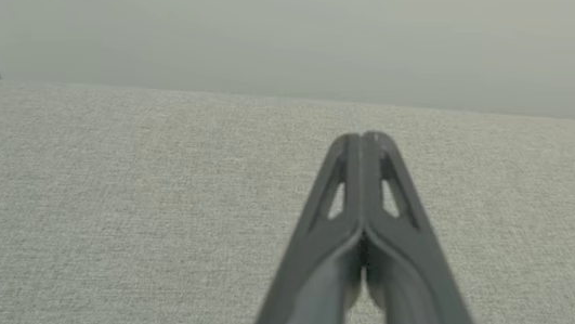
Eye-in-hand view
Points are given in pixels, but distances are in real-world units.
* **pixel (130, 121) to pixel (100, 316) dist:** 7.4 inches.
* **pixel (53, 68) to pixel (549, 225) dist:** 26.0 inches.
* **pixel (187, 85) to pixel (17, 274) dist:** 19.3 inches.
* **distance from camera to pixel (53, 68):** 29.4 inches.
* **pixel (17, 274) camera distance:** 11.2 inches.
